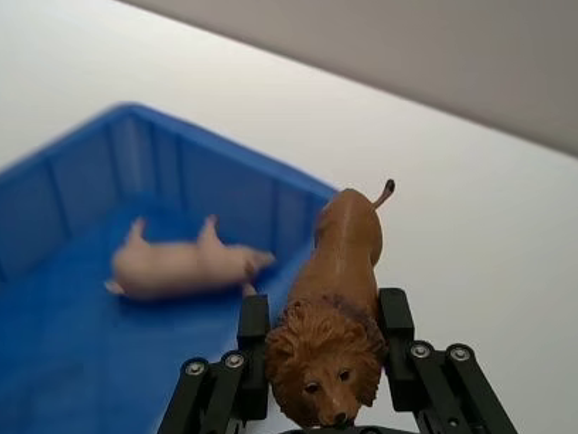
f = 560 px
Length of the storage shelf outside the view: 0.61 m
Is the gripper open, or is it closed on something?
The gripper is closed on an object held between its jaws.

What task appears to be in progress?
Moving toy animals with a gripper

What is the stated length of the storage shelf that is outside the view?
The stated length of the storage shelf is 0.61 m.

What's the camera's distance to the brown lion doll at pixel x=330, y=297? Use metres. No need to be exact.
roughly 0.16 meters

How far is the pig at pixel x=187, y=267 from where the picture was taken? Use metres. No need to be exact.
roughly 0.33 meters

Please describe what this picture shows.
A black gripper holds a brown toy lion near a blue bin, inside which a pink toy pig lies on its side, with a white surface around them.

